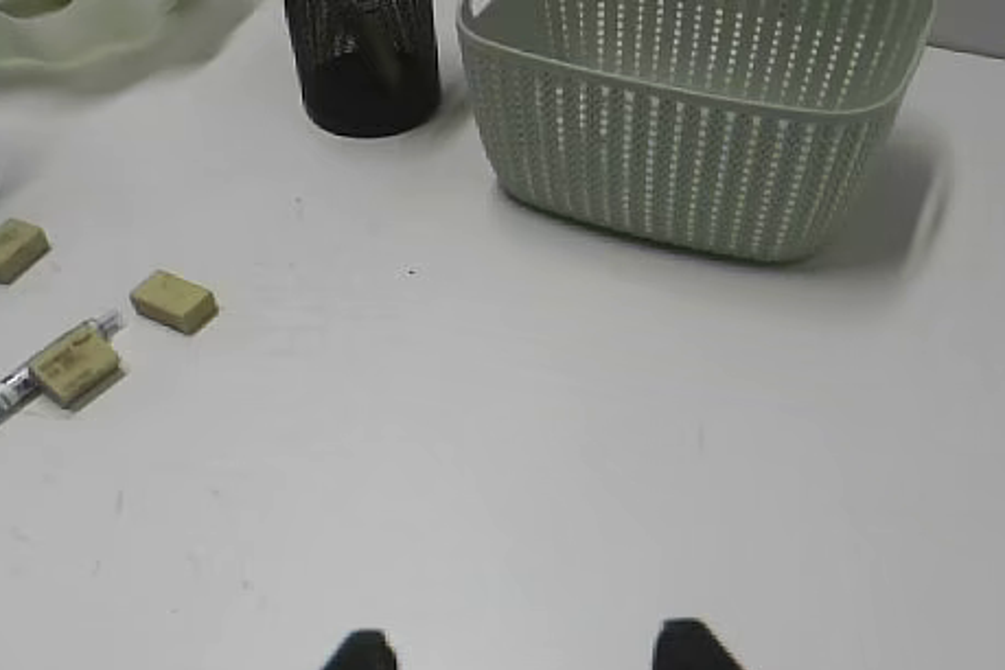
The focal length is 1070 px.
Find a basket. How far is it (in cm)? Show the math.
Location: (712, 125)
Endpoints: (480, 130), (887, 130)
Size in pixels = 887 − 480 = 407 px
Physical size ≈ 18.5 cm
Distance = focal length × physical size ÷ size in pixels = 1070 × 18.5 ÷ 407 = 48.6 cm
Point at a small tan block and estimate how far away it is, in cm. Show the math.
Location: (171, 301)
Endpoints: (141, 287), (211, 318)
Size in pixels = √((211 − 141)² + (318 − 287)²) = 77 px
Physical size ≈ 3.5 cm
Distance = focal length × physical size ÷ size in pixels = 1070 × 3.5 ÷ 77 = 48.6 cm
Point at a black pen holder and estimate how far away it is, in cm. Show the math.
Location: (366, 53)
Endpoints: (298, 68), (436, 68)
Size in pixels = 436 − 298 = 138 px
Physical size ≈ 7.3 cm
Distance = focal length × physical size ÷ size in pixels = 1070 × 7.3 ÷ 138 = 56.6 cm
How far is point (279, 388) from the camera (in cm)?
46.3
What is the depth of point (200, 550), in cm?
41.0
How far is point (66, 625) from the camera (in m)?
0.392
